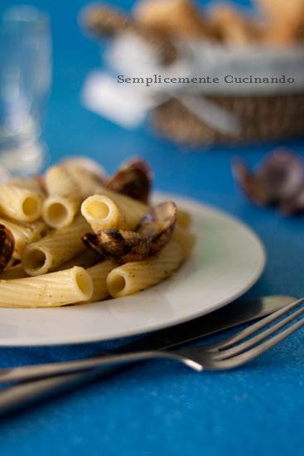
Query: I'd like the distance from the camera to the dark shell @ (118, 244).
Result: 589 millimeters
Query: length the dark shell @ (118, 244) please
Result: 33 millimeters
